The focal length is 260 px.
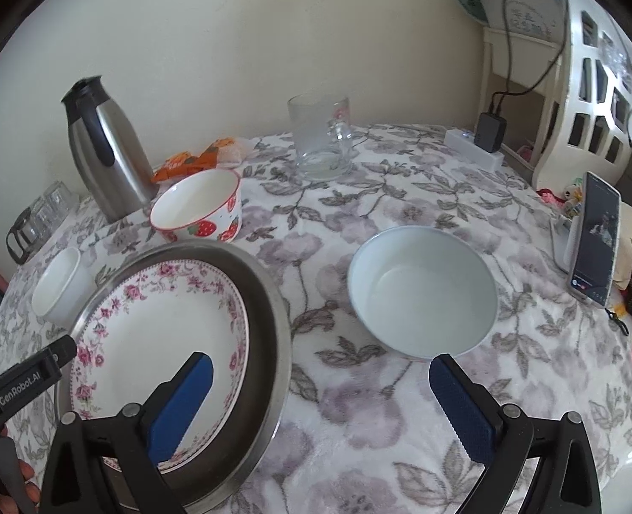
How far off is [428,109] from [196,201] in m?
0.537

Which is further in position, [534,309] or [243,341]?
[534,309]

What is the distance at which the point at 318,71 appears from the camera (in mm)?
444

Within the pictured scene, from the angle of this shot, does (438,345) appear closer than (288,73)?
Yes

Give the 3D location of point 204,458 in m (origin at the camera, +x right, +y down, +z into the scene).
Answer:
(-0.061, 0.107, 0.099)

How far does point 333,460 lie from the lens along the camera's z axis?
0.453ft

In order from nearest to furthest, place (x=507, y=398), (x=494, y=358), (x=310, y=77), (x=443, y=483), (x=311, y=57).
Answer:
1. (x=443, y=483)
2. (x=507, y=398)
3. (x=494, y=358)
4. (x=311, y=57)
5. (x=310, y=77)

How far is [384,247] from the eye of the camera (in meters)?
0.206

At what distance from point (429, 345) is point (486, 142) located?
38.0 cm

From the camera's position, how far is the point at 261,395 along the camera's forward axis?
0.125 m

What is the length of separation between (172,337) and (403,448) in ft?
0.660

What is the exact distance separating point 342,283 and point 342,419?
0.121m

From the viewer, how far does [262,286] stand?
17.5cm

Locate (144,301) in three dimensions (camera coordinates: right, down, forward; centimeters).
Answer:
(-16.4, 3.9, 20.7)

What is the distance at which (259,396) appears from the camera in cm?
12.5

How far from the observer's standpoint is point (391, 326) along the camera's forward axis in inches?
7.35

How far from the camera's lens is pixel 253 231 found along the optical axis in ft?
0.986

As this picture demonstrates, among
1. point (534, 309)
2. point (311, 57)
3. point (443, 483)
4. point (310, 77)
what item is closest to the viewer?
point (443, 483)

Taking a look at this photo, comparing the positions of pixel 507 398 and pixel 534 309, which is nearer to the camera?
pixel 507 398

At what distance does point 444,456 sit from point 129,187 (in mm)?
536

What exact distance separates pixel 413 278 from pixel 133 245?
0.371 meters

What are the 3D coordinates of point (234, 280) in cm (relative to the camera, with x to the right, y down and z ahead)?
(-6.1, 1.7, 18.8)

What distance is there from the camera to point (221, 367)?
0.165 m
